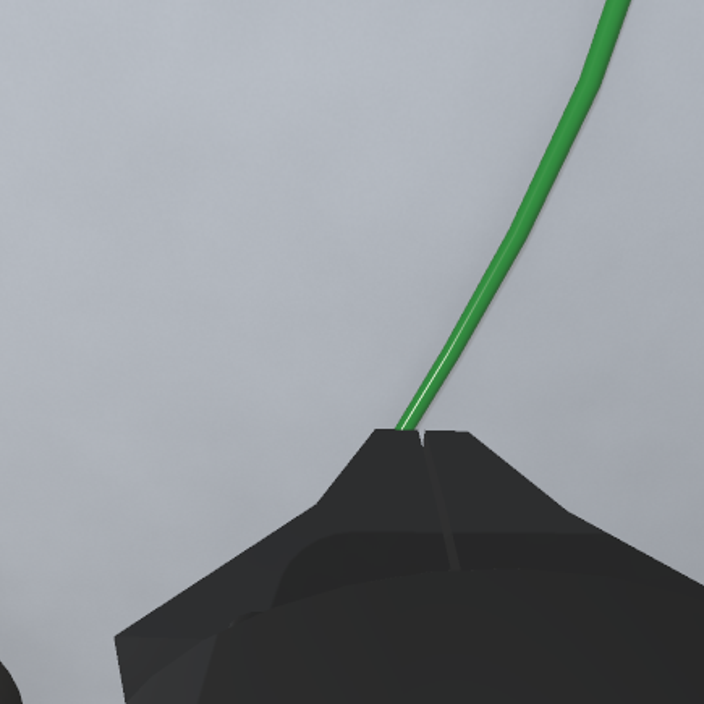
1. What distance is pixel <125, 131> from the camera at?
16.0 cm
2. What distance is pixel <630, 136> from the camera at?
16.5 cm
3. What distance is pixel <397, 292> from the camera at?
18.1 cm
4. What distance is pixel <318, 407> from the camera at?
19.6 cm
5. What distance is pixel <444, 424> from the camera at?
20.0 cm
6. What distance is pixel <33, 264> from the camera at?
17.4 cm
